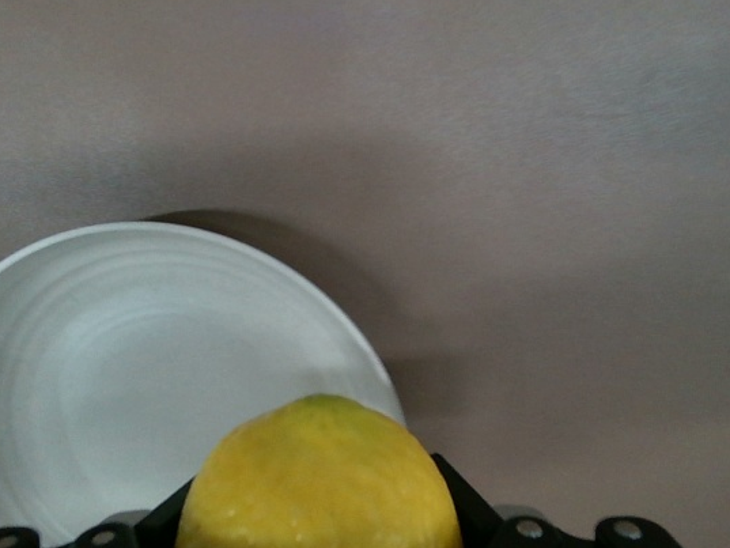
Estimate the real-world distance between the empty plate at x=118, y=365 and the lemon at x=320, y=506. [inches]
Answer: about 5.8 in
Estimate the real-world distance between the surface at x=112, y=158 and the surface at x=597, y=234. [inches]
Answer: about 7.3 in
Estimate the real-world distance between the surface at x=298, y=312 and the surface at x=707, y=301. [inches]
Answer: about 6.2 in
